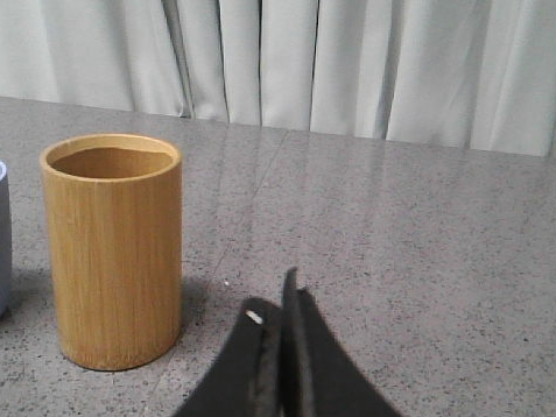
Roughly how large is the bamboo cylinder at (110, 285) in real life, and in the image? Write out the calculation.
Actual span ≈ 15.0 cm
Opposite edges: (110, 134), (110, 369)
Span in the image = 369 - 134 = 235 px
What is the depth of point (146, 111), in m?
0.861
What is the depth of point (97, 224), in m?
0.320
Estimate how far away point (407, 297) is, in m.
0.452
